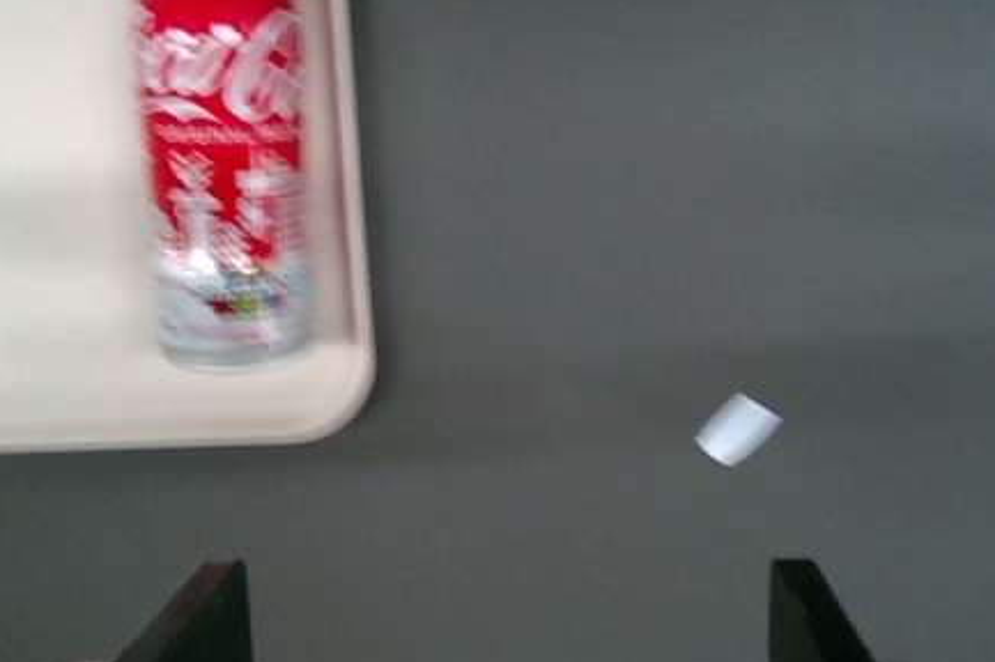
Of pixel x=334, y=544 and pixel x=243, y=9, pixel x=334, y=544 is lower.
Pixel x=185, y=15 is 4.4 centimetres above the table.
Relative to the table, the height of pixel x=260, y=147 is 3.8 centimetres.
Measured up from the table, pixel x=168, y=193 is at 4.2 centimetres.
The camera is 33.1 centimetres above the table.
